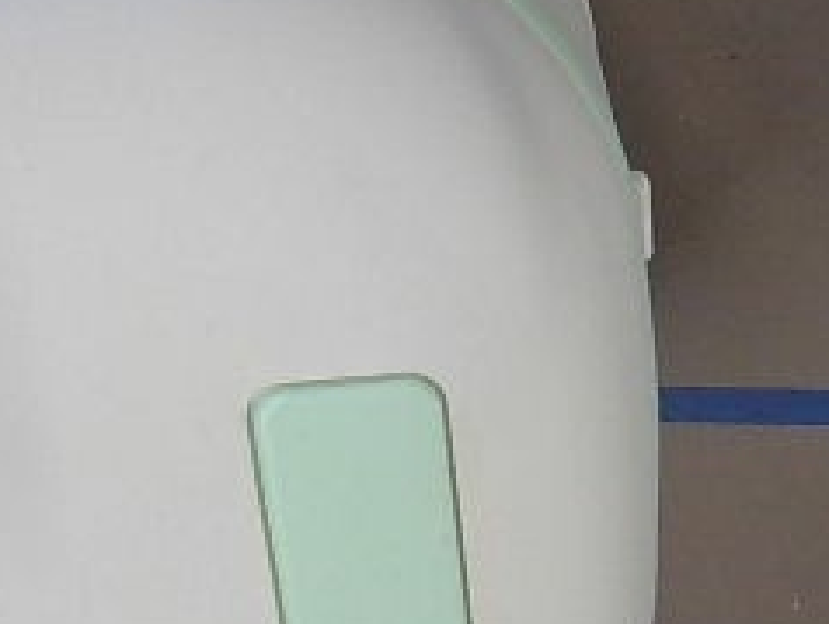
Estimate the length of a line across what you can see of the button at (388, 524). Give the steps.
Actual span ≈ 2.6 cm
Opposite edges: (264, 539), (458, 516)
Apparent span = sqrt((458 - 264)^2 + (539 - 516)^2) = 195 px
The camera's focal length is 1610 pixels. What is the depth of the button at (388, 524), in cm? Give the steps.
Depth = focal length * actual span / apparent span = 1610 * 2.6 / 195 = 21.5 cm
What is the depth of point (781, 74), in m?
0.370
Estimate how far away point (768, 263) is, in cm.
38.9
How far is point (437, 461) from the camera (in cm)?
20.7
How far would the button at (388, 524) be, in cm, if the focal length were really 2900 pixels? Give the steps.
Depth = focal length * actual span / apparent span = 2900 * 2.6 / 195 = 38.7 cm
